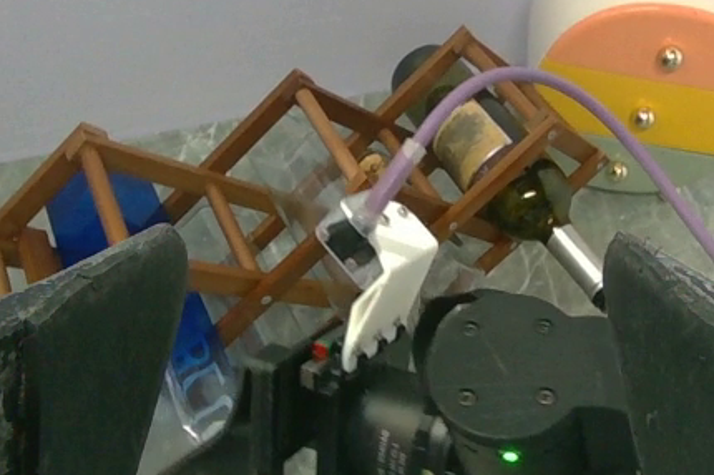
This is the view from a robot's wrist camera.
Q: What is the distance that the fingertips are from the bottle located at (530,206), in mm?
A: 444
